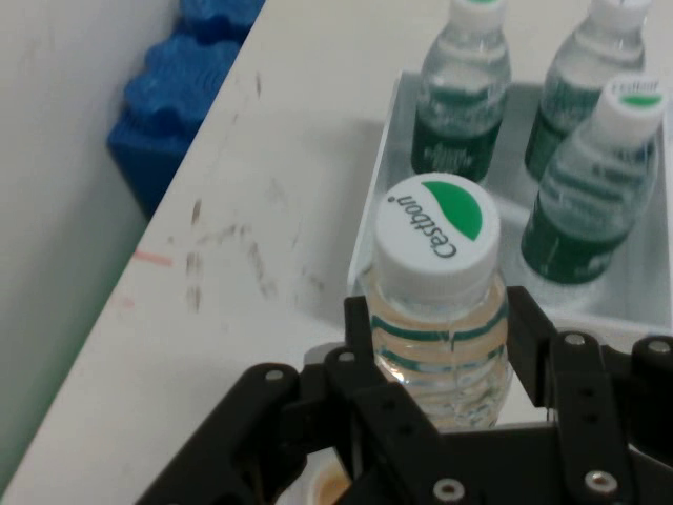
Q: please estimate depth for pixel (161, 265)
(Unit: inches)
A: 19.4 inches
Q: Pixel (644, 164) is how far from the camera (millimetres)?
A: 341 millimetres
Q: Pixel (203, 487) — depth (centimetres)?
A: 10.5 centimetres
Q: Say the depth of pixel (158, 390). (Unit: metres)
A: 0.437 metres
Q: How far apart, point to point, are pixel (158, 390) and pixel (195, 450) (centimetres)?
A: 34.2 centimetres
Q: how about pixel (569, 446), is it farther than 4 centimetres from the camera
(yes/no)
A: yes
